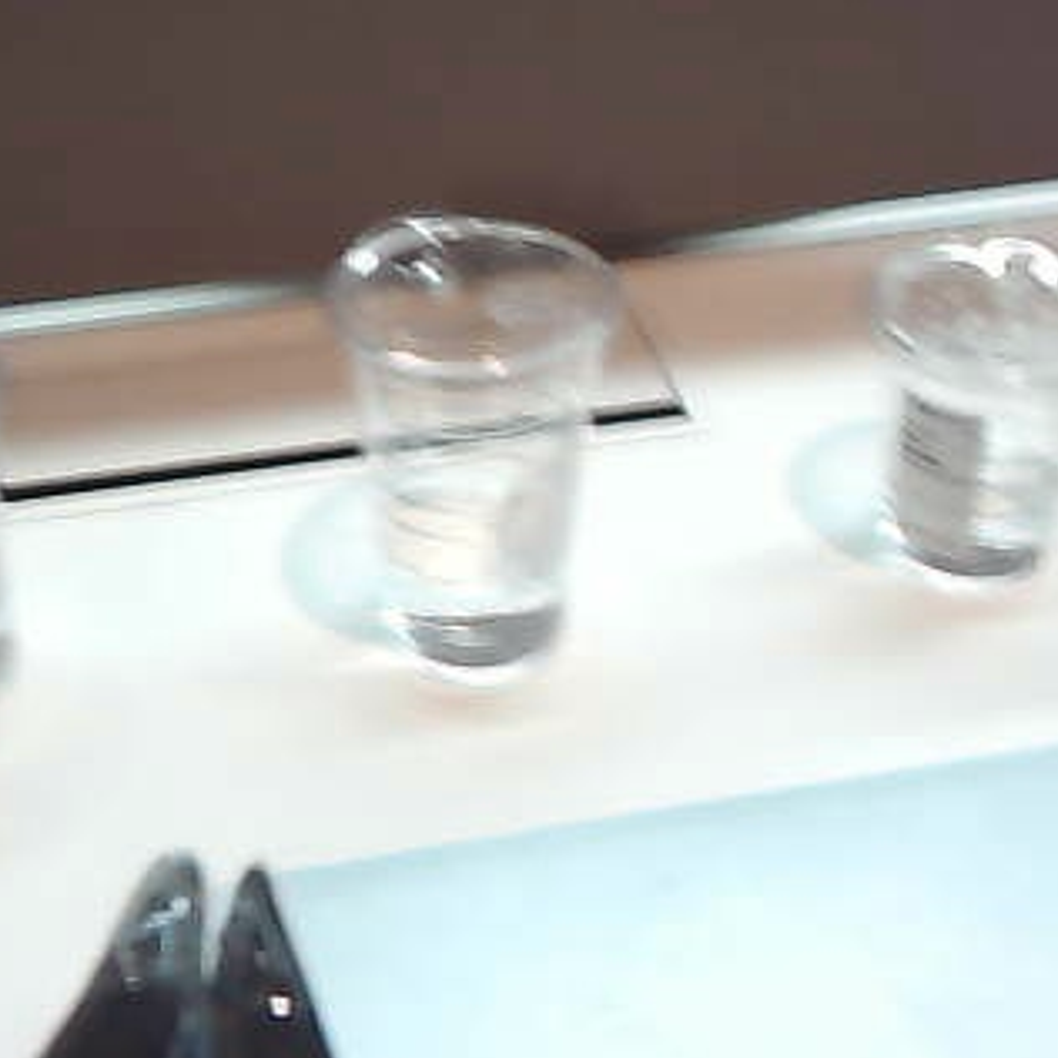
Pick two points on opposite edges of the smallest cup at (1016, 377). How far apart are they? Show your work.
Real size ~ 12.2 cm
Endpoints: (1009, 238), (1027, 569)
Size in the image = sqrt((1027 - 1009)**2 + (569 - 238)**2) = 331 px
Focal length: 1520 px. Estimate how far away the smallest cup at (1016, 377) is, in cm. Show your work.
Depth = focal length * real size / size in the image = 1520 * 12.2 / 331 = 56.0 cm
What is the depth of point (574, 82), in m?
0.72
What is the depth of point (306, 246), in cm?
75.2
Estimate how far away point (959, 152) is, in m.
0.77
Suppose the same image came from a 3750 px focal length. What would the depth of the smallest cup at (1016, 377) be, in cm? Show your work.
Depth = focal length * real size / size in the image = 3750 * 12.2 / 331 = 138.2 cm
